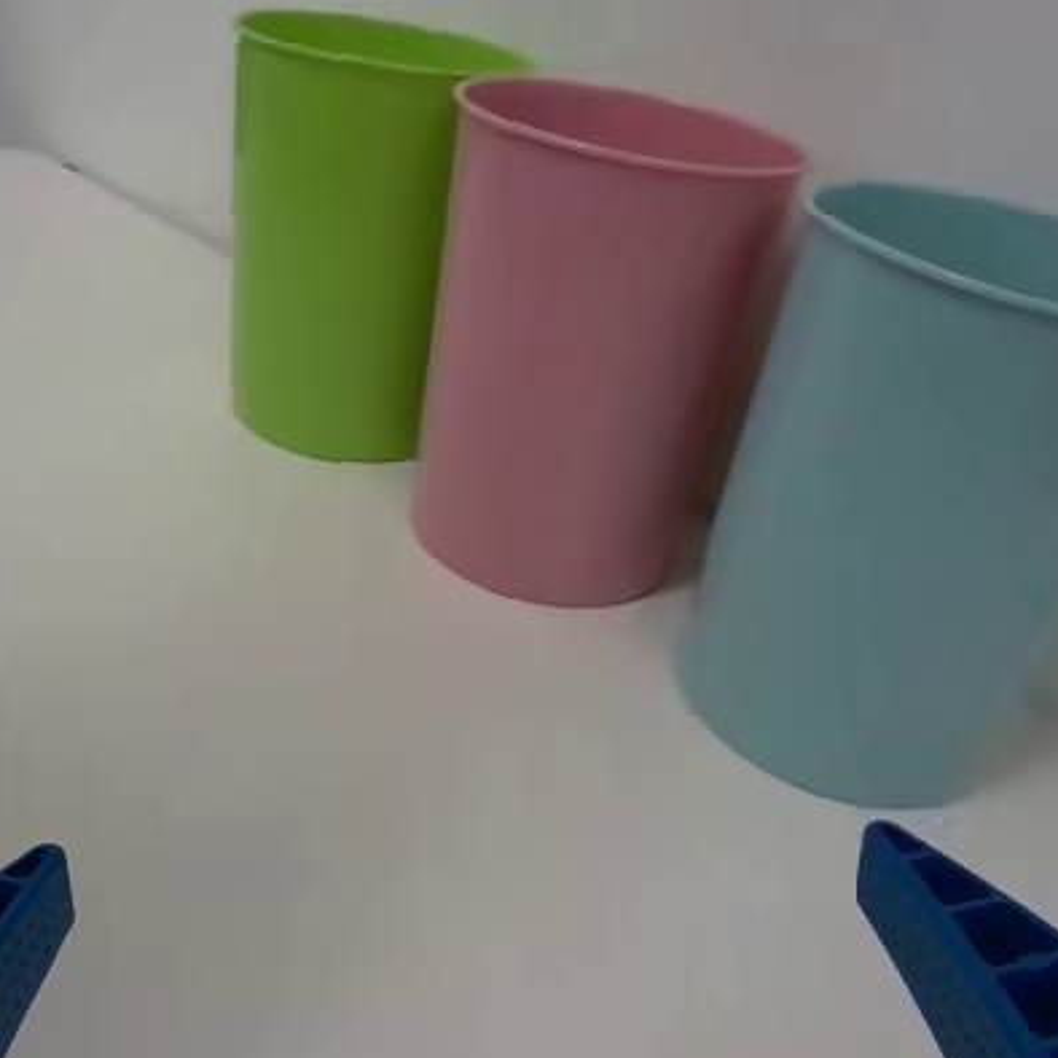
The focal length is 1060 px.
Horizontally, relative to the pink bin seen at <592, 294>, is the lime green bin seen at <342, 178> left or right in the picture? left
To place the light blue bin seen at <925, 460> at the lime green bin seen at <342, 178>, which direction across the image would it travel, left or right? left
So the gripper opens to 60 mm. Is the pink bin seen at <592, 294> narrow enough for it? Reply YES or NO. NO
in the photo, does the light blue bin seen at <925, 460> have to go down or up to get to the pink bin seen at <592, 294>? up
If the light blue bin seen at <925, 460> is the reference, is the lime green bin seen at <342, 178> closer to the camera or farther away? farther
Which vertical direction in the frame gets the light blue bin seen at <925, 460> over to the lime green bin seen at <342, 178>? up
